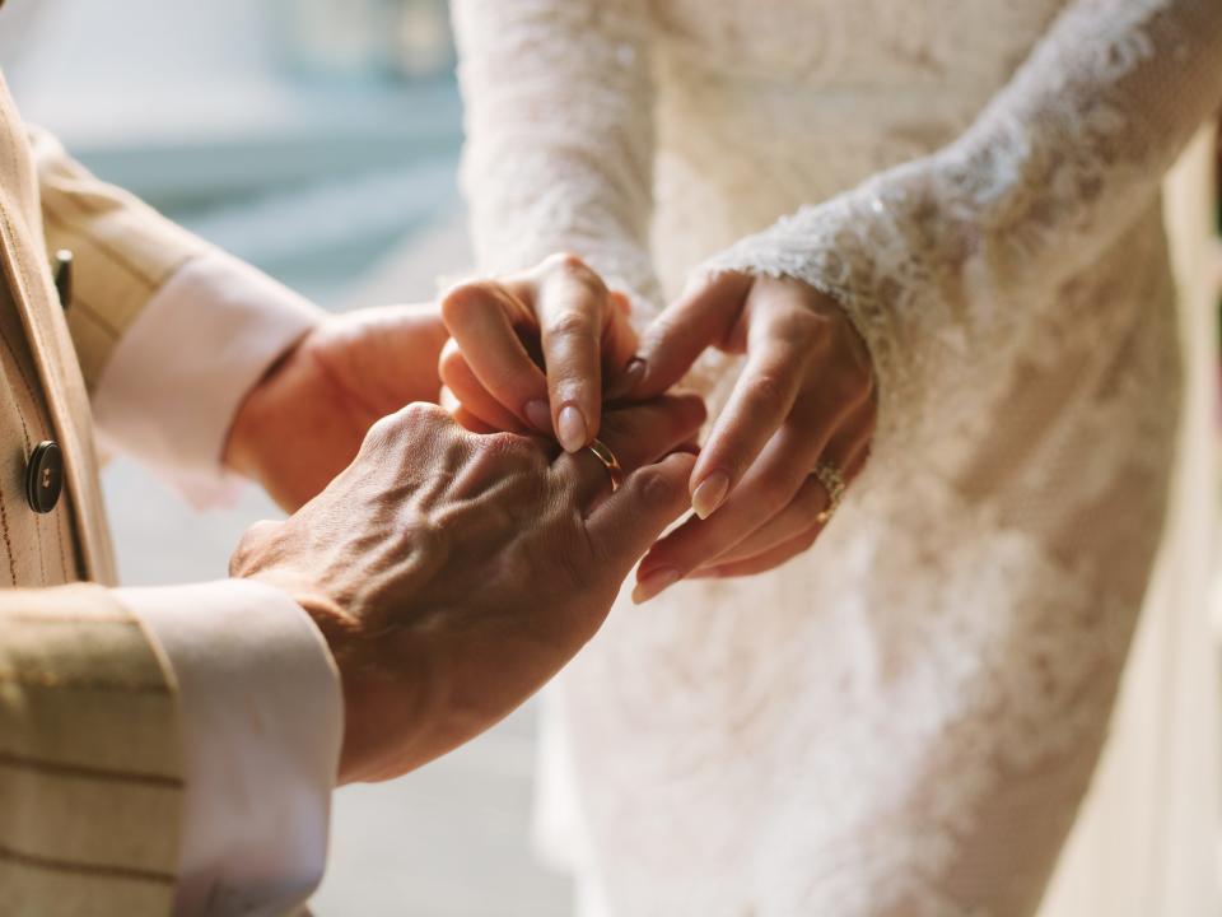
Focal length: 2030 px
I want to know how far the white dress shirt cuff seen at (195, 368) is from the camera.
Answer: 28.7 inches
